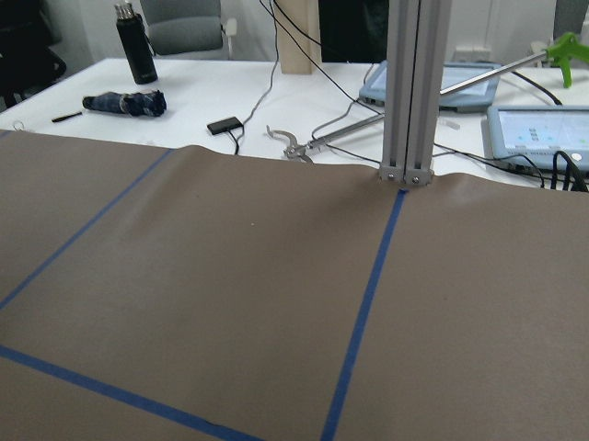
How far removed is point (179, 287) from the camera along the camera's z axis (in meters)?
0.440

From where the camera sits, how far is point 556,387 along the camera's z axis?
1.095 feet

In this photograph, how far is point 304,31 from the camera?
92.6cm

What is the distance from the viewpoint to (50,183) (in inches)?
22.82

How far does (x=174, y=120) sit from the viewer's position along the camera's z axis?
859 millimetres

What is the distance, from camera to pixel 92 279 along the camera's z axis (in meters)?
0.459

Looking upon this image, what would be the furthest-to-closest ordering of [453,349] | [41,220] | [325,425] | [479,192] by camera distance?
[41,220]
[479,192]
[453,349]
[325,425]

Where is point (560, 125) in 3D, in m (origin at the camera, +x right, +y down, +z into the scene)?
(0.425, -0.150, 0.679)

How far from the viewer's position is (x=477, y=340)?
366 millimetres

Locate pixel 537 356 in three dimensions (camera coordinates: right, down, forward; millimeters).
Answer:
(202, 114, 351)

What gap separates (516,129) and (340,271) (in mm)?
453

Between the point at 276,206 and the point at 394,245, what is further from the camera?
the point at 276,206

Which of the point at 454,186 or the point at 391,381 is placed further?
the point at 454,186

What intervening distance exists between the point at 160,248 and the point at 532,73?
0.745 metres

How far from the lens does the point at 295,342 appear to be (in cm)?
38.3

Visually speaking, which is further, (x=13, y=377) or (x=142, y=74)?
(x=142, y=74)

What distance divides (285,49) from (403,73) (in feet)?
1.832

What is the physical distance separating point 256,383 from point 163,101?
2.266 feet

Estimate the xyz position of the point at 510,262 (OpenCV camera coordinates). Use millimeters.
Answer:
(211, 43, 414)

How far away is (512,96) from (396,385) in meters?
0.618

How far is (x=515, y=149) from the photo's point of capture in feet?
2.129

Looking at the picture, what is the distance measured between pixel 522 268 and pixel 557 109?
0.440 meters

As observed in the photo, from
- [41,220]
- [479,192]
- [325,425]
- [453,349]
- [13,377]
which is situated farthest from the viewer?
[41,220]
